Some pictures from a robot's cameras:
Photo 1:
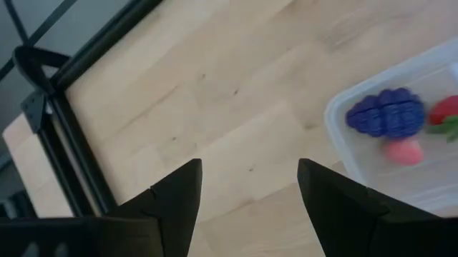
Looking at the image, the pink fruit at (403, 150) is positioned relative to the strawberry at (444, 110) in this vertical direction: down.
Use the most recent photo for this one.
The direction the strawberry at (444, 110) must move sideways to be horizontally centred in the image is left.
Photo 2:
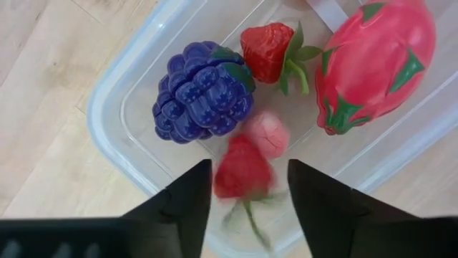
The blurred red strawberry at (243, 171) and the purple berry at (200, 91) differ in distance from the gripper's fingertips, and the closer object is the blurred red strawberry.
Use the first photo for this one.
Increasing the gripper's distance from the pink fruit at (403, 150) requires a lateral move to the left.
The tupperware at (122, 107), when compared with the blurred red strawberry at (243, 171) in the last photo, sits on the left.
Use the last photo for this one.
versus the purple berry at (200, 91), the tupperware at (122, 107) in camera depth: farther
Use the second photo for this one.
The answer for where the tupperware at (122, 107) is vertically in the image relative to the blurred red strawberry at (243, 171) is up.
